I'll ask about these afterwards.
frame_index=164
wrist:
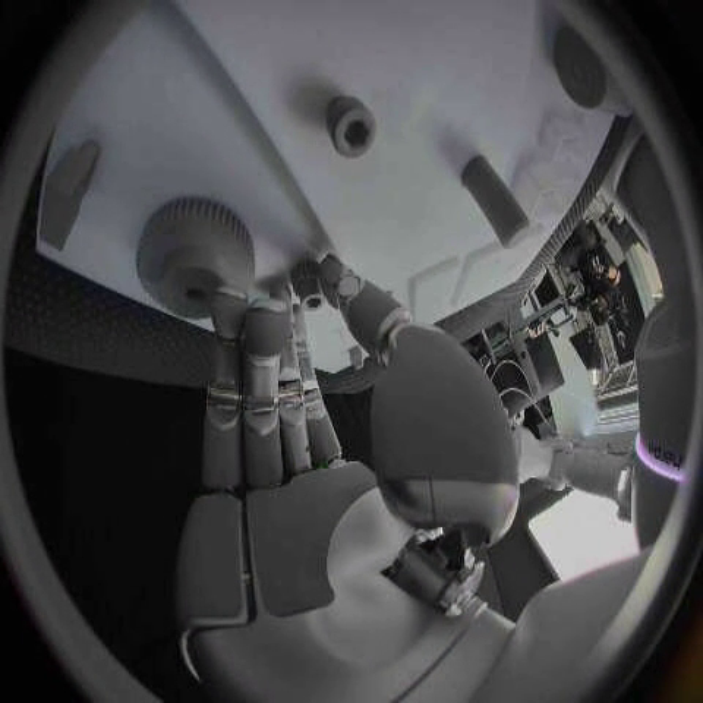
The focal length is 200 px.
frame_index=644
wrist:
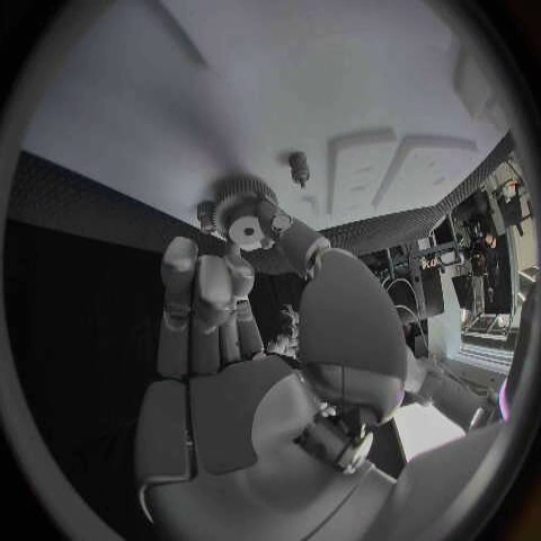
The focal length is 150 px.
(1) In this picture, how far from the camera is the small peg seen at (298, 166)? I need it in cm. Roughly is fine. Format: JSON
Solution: {"estimate_cm": 10}
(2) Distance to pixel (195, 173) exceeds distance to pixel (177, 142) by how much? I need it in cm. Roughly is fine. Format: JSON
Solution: {"estimate_cm": 3}
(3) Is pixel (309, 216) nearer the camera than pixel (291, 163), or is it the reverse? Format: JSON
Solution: {"estimate": "pixel (291, 163)"}
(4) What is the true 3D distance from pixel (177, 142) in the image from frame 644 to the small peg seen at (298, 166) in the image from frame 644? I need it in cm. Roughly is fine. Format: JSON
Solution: {"estimate_cm": 8}
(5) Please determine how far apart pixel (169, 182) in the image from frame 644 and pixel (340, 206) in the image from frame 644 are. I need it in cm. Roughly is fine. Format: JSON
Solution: {"estimate_cm": 18}
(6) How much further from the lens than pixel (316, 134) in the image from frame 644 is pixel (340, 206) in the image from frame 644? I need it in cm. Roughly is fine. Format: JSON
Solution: {"estimate_cm": 8}
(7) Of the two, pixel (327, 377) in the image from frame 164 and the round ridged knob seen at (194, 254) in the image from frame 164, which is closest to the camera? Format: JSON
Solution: {"estimate": "round ridged knob seen at (194, 254) in the image from frame 164"}
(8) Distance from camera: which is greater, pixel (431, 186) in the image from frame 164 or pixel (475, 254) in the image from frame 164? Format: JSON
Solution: {"estimate": "pixel (475, 254) in the image from frame 164"}
